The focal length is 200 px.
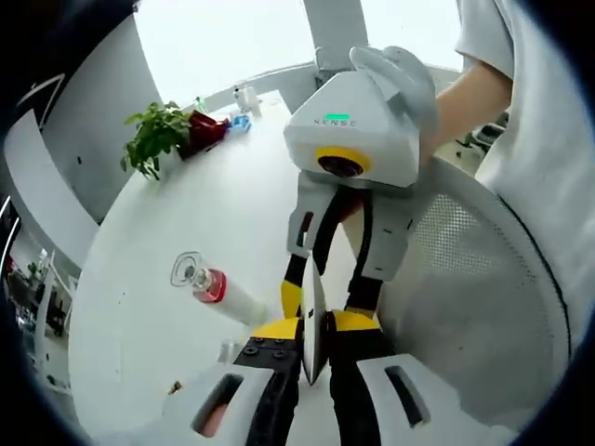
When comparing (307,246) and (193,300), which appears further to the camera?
(193,300)

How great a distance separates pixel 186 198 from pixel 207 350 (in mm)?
476

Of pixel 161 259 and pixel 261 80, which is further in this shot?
pixel 261 80

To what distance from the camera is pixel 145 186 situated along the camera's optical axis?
0.753m

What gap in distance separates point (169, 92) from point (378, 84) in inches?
99.20

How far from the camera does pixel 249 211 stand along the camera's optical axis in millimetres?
449

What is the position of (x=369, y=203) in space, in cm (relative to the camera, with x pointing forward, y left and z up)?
(13.1, -4.7, 1.3)

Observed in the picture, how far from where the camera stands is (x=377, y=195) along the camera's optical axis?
0.415 ft

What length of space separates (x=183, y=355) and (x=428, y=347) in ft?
1.326

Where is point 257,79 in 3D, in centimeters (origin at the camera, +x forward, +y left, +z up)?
(165.0, 47.3, 152.5)

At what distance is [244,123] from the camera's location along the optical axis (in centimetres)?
81.3

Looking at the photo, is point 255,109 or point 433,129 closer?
point 433,129

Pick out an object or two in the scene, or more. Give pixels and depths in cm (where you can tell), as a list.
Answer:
- white basket (474, 289)
- tabletop (186, 223): 47.4 cm

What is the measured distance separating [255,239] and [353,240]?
193 millimetres

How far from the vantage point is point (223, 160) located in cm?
66.6

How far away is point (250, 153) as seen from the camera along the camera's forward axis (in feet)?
2.132

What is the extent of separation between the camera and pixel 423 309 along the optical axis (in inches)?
9.36

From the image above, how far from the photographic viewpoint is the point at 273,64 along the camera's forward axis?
1612 millimetres
